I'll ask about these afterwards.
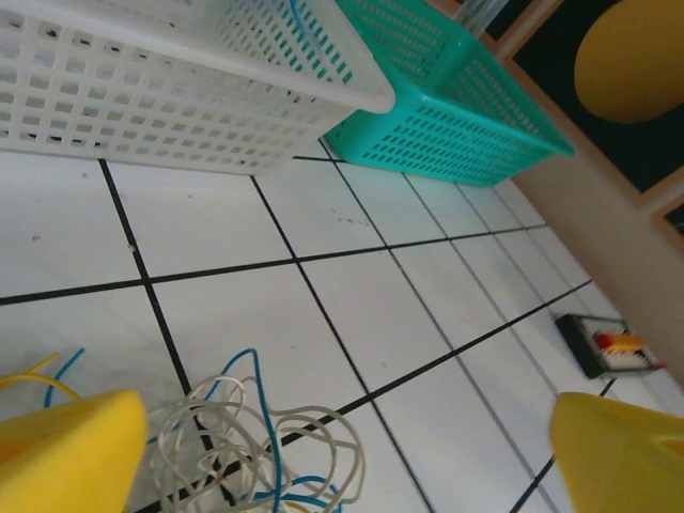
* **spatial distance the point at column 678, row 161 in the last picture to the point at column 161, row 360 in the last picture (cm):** 69.4
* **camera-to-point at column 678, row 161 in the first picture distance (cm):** 57.8
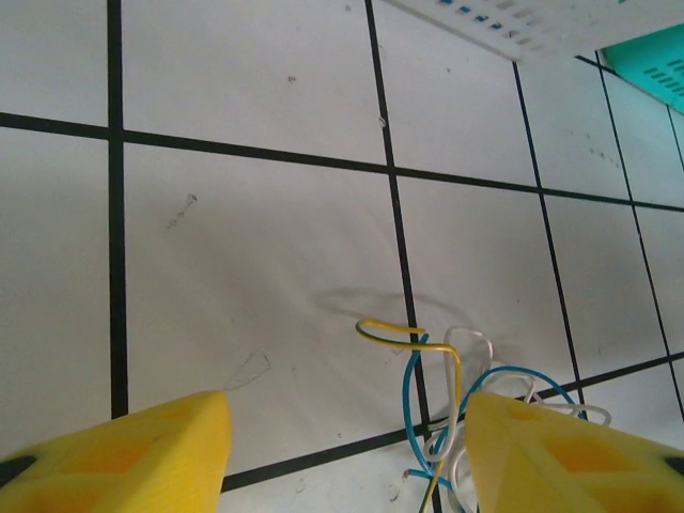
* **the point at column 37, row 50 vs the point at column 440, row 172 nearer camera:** point at column 37, row 50
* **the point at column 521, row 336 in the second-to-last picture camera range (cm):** 39.4
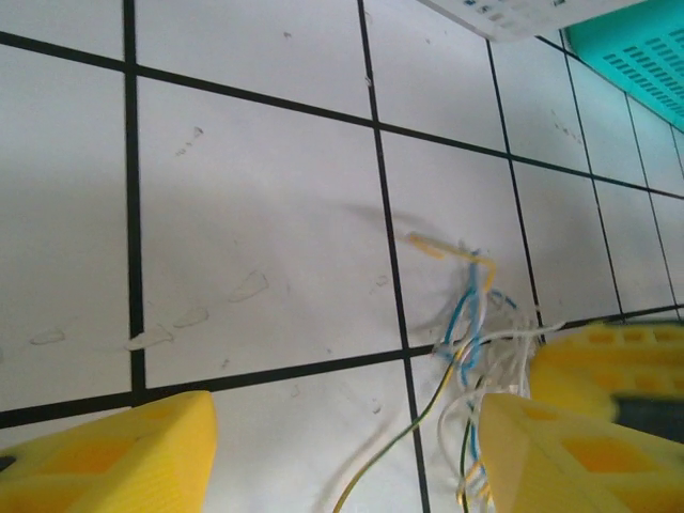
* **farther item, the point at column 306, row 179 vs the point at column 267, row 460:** point at column 306, row 179
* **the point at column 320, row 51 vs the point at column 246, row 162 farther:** point at column 320, row 51
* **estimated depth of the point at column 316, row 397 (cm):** 14.6
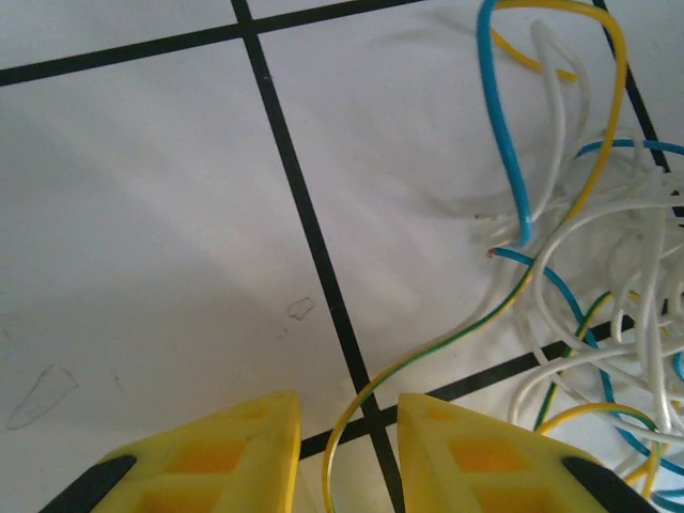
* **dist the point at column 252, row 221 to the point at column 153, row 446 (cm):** 5.1
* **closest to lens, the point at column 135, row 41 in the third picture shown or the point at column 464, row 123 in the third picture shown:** point at column 135, row 41 in the third picture shown
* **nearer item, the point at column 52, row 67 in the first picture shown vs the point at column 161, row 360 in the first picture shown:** point at column 52, row 67 in the first picture shown
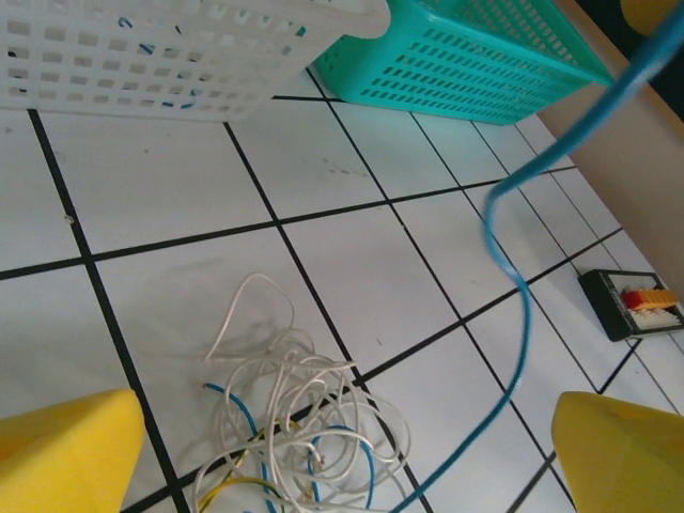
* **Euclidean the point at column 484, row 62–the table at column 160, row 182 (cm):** 26.8
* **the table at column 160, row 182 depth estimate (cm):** 21.9
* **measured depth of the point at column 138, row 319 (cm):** 18.0
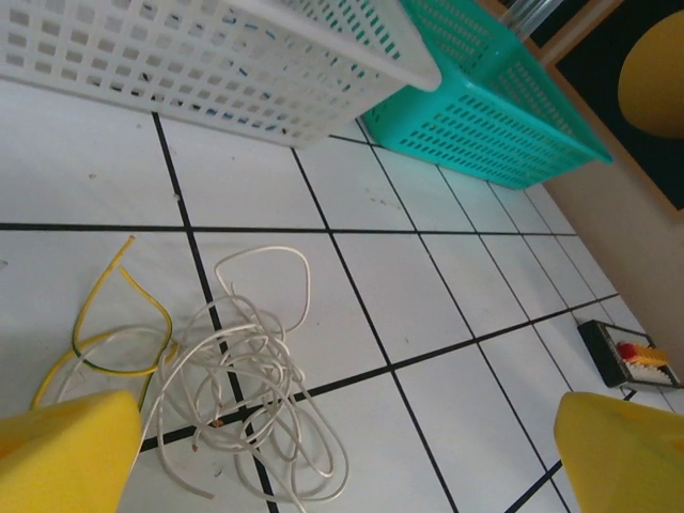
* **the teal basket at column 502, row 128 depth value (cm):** 39.9
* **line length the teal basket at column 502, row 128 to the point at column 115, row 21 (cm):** 33.3
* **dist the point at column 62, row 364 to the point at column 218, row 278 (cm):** 7.9
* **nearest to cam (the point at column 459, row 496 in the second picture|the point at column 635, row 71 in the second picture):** point at column 459, row 496 in the second picture
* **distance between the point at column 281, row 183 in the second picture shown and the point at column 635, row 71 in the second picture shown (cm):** 28.6
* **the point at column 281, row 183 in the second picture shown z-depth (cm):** 14.4
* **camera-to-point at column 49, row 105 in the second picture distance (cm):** 11.3
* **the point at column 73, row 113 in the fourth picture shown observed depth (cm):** 9.6
